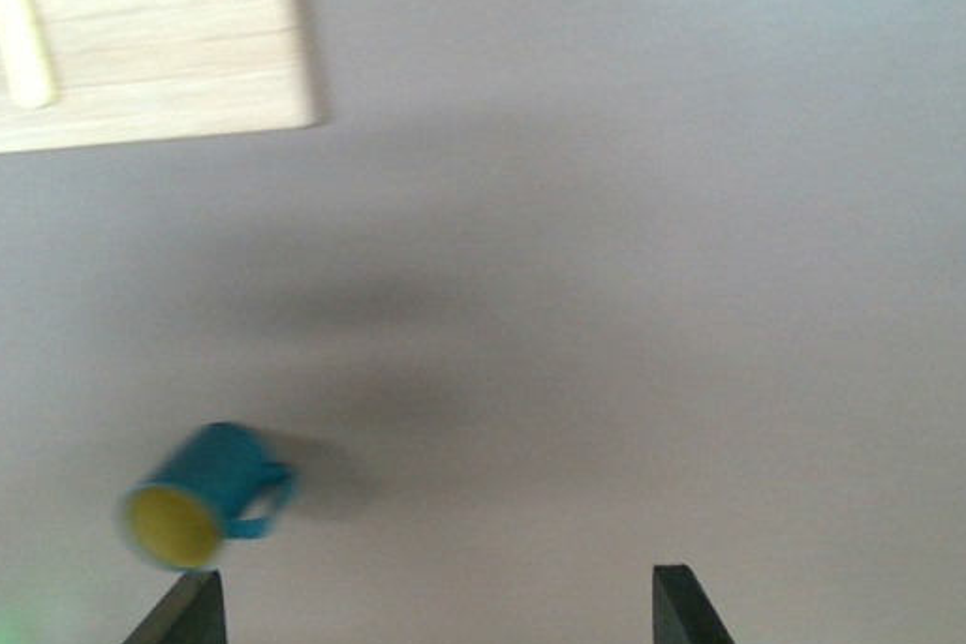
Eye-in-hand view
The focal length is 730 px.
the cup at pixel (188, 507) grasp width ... 82 mm.
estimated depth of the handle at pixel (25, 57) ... 517 mm.
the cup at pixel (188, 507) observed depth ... 539 mm.
